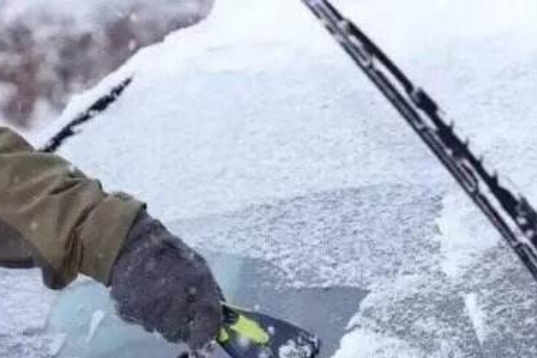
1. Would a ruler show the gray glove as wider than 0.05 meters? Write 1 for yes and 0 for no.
1
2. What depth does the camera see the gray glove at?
1.80 meters
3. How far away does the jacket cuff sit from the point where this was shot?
1.80 meters
